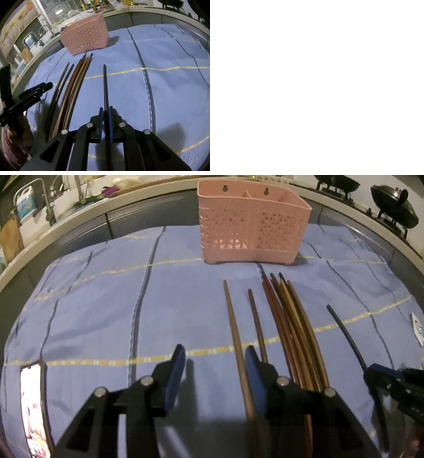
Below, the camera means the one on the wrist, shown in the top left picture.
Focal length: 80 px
1. If I'm looking through this camera, how far away is the black chopstick at (105, 85)? I need it in mm. Spell it out.
One hundred fifty-four millimetres
2. What's the distance between pixel (123, 64) and the black chopstick at (105, 85)? I need it in mm. Spell it out.
Sixty-three millimetres
3. What's the range from the camera to the pink slotted basket at (85, 38)? I need it in mm. Spell it out.
Two hundred fifteen millimetres
4. Pixel (69, 99) closer than 300 millimetres to the lens? Yes or no?
Yes
5. What distance separates pixel (53, 53) from the camera? I need it in mm. Spell it out.
Five hundred seventy-four millimetres
